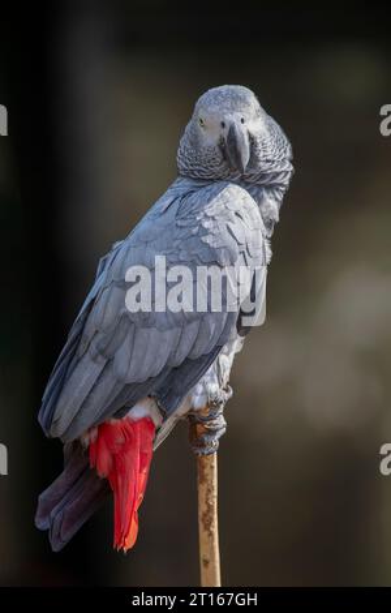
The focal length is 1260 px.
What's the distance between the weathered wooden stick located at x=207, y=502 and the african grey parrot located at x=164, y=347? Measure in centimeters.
10.7 cm
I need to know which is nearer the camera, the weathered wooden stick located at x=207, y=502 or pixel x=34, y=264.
the weathered wooden stick located at x=207, y=502
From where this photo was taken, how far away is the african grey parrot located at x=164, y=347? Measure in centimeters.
82.4 cm
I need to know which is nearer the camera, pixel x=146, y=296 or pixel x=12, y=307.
pixel x=146, y=296
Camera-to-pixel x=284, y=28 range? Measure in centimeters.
107.1 cm
